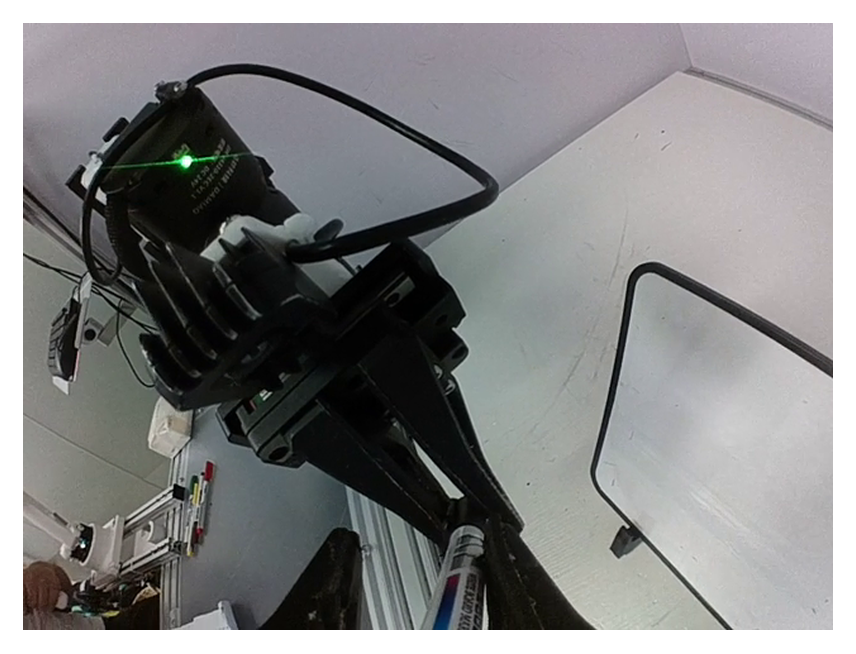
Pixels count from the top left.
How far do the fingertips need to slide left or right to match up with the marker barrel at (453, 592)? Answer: right: 0.4 cm
